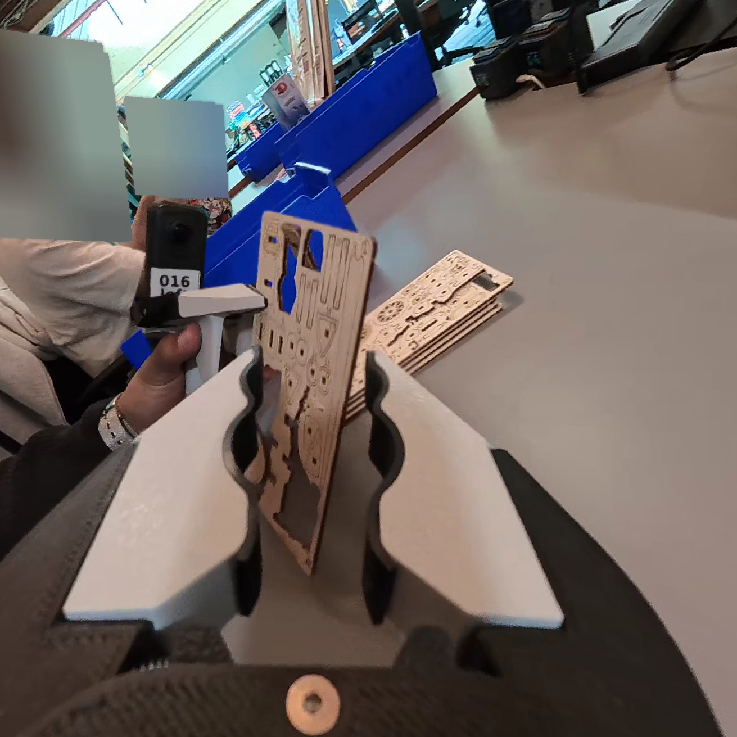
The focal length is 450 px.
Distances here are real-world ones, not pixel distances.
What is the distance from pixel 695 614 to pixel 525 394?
12.3 centimetres

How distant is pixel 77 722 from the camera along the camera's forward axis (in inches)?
1.68

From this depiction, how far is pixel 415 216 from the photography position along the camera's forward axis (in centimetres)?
53.9

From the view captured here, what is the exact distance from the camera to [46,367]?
42.11 inches

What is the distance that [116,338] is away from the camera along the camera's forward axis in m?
1.05

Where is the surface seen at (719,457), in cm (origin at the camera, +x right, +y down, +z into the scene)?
(13.0, 3.5, 18.5)

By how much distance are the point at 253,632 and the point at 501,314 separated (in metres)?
0.25

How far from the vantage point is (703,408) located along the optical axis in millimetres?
202

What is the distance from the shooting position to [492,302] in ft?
1.06

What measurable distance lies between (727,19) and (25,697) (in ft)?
2.09

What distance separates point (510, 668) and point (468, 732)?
13 mm

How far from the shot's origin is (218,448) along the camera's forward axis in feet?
0.29

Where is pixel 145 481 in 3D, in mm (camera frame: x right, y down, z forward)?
(-42, 21, 78)

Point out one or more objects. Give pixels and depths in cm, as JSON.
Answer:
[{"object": "sheet", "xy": [317, 366], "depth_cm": 19.5}]

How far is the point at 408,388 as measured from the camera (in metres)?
0.12
